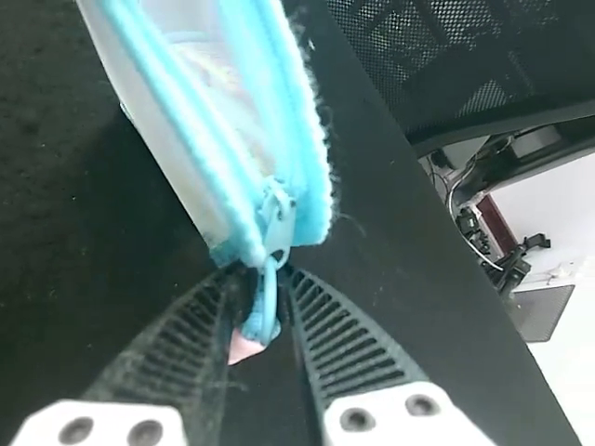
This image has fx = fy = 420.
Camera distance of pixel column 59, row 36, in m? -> The depth is 0.258 m.
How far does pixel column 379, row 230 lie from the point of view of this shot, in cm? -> 34.8 cm.
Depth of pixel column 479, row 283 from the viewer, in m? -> The camera is 0.393 m from pixel column 479, row 283.
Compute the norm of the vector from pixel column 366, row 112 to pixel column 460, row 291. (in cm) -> About 18.2 cm.
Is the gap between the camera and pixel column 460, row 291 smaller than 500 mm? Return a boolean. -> True
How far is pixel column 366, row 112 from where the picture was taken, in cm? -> That's 38.2 cm.
